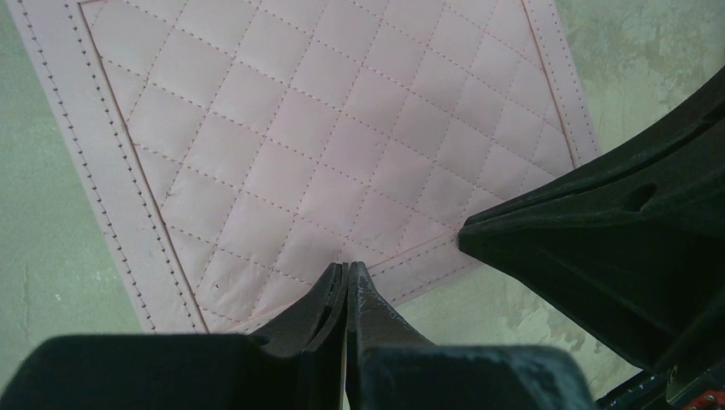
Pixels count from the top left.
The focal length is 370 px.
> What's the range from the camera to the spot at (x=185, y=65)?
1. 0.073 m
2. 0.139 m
2
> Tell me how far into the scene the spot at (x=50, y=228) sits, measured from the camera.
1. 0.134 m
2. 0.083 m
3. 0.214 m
3
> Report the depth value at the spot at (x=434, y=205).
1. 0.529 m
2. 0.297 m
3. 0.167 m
3
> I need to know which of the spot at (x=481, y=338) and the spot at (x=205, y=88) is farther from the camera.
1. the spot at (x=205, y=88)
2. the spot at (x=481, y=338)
2
